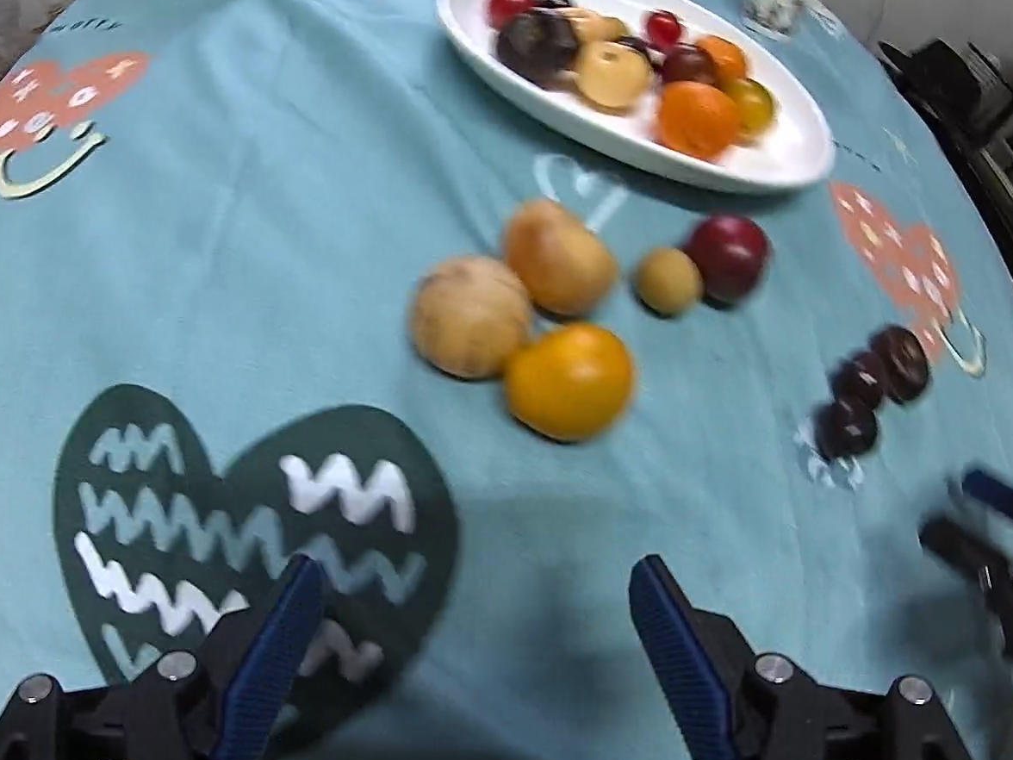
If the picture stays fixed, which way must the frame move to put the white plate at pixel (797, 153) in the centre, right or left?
Right

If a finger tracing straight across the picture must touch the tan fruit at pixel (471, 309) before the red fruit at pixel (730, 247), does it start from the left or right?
Left

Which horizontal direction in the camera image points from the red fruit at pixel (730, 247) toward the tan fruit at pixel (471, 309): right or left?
Left

